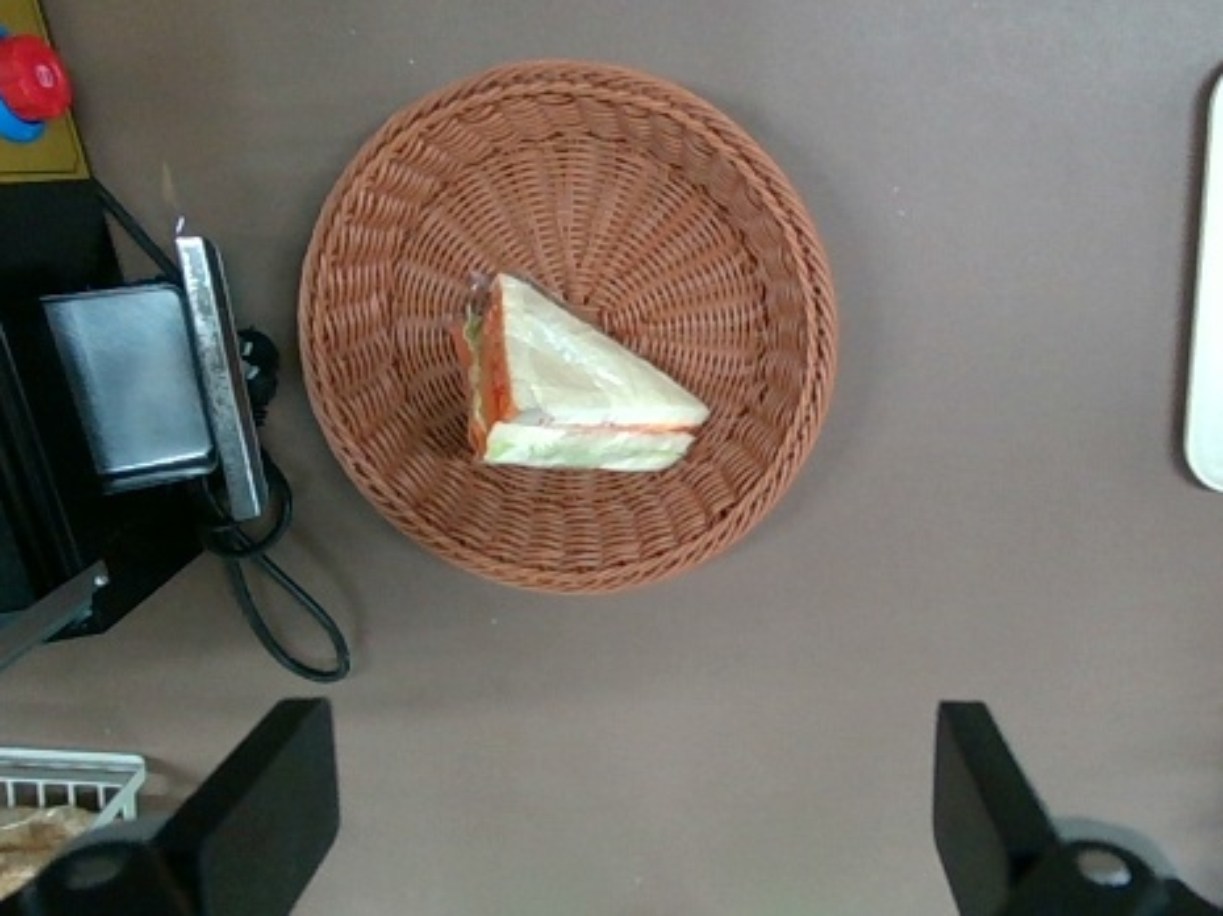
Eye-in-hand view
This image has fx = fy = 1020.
[request] Claim one: the sandwich is longer than the woven bowl located at <582, 177>. Claim two: the sandwich is shorter than the woven bowl located at <582, 177>. Which one can be accepted, claim two or claim one? Format: JSON
[reply] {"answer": "claim two"}
[request] If someone wrote a plus sign in front of their answer for the length of the woven bowl located at <582, 177> minus the length of the sandwich, did they err? Format: JSON
[reply] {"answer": "no"}
